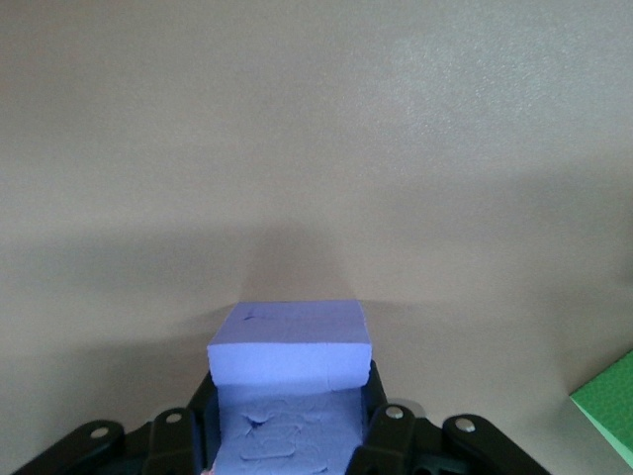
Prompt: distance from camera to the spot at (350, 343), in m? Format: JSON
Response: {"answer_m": 0.129}

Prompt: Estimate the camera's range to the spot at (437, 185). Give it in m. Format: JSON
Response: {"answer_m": 0.176}

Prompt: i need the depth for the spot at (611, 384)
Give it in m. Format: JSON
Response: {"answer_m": 0.185}

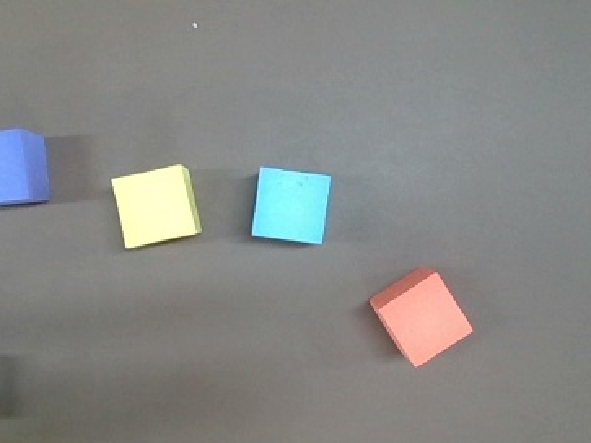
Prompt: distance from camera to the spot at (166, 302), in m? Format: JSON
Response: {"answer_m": 0.591}

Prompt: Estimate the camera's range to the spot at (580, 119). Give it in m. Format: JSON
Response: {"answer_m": 0.613}

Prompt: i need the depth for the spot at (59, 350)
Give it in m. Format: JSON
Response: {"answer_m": 0.584}

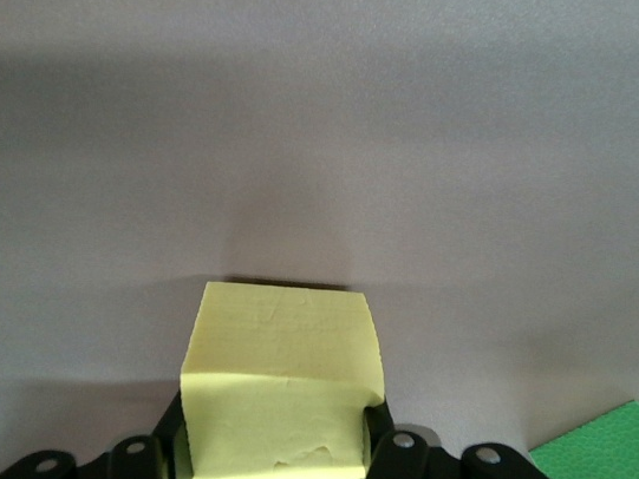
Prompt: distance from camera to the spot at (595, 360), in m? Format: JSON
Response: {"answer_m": 0.218}

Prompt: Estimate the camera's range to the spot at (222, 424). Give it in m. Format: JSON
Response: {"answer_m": 0.131}

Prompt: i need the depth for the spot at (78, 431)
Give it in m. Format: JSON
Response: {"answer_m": 0.216}

